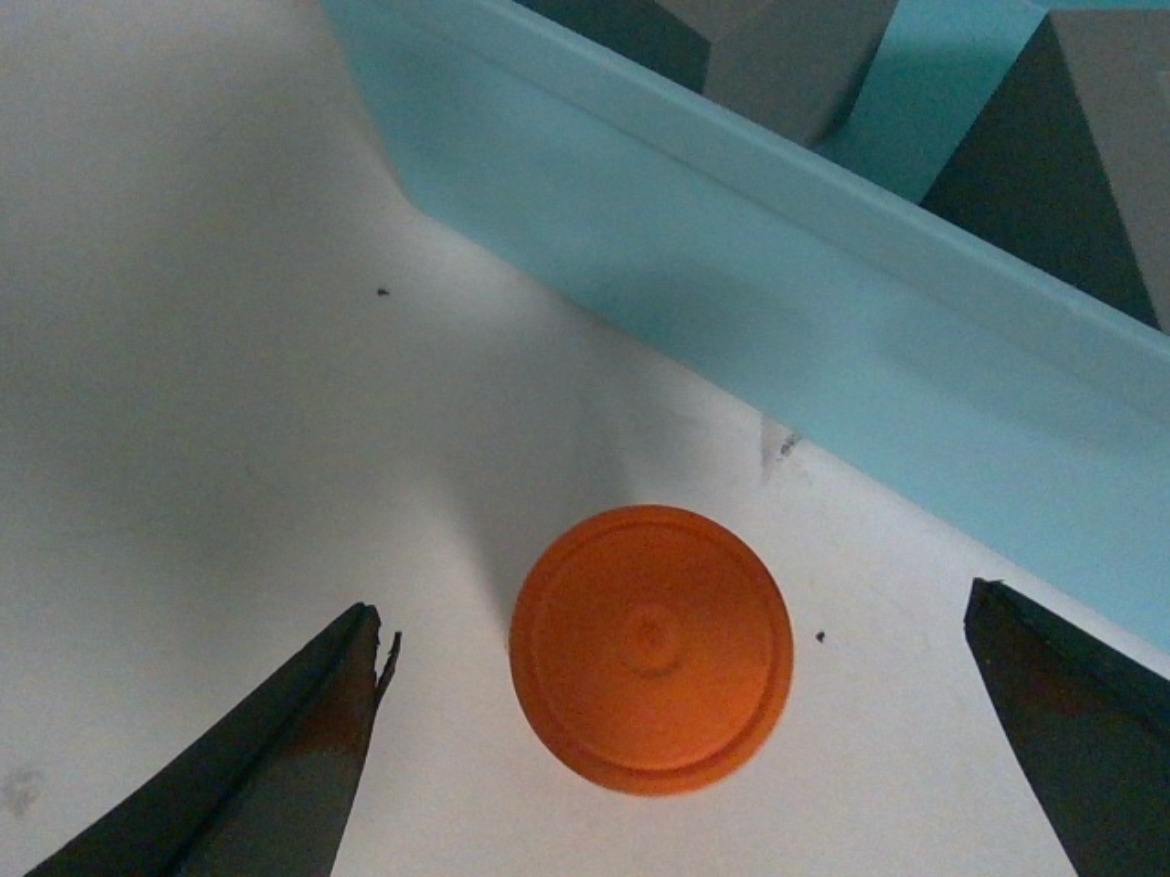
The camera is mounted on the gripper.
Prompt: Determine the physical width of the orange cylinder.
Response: around 4.5cm

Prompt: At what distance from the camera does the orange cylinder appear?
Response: around 11.6cm

